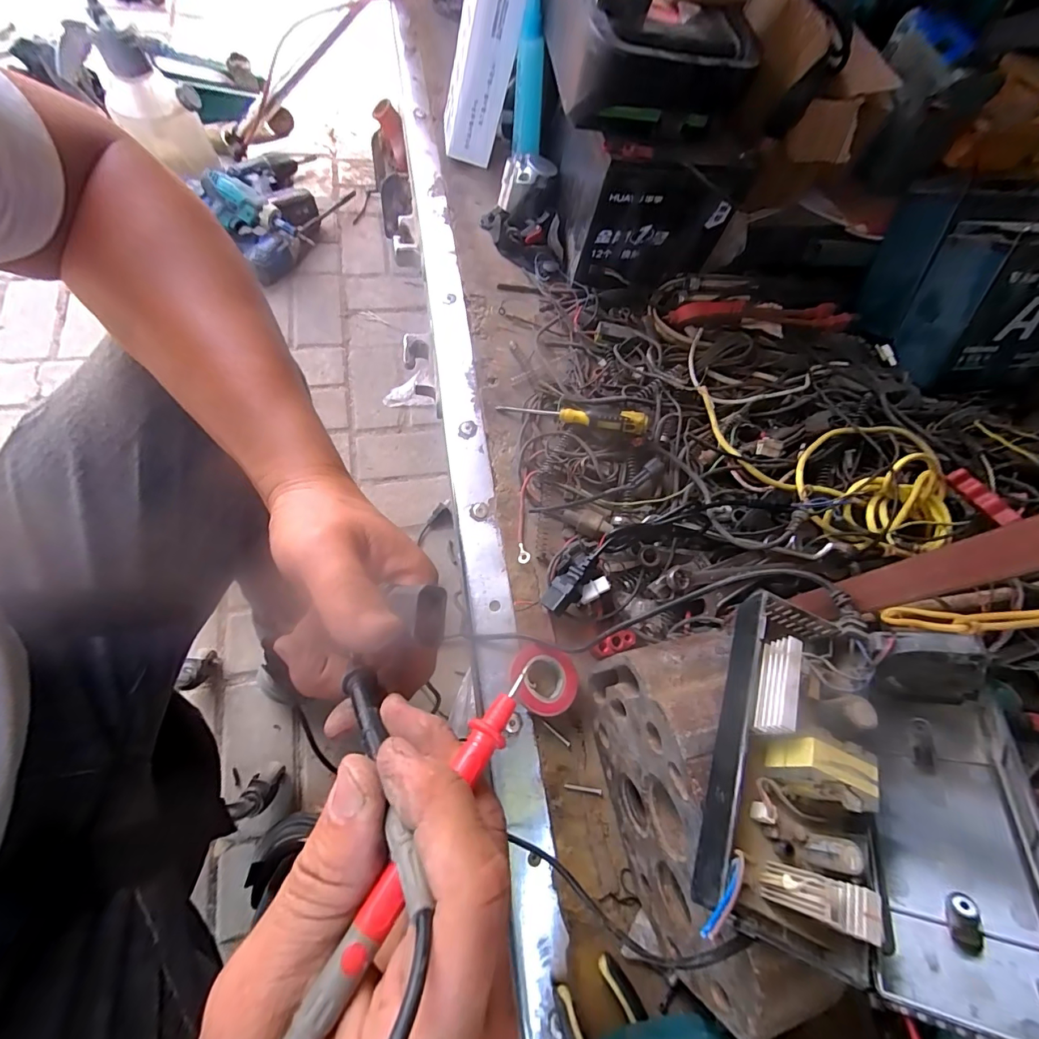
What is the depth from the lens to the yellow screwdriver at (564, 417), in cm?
50.2
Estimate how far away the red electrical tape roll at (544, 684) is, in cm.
40.1
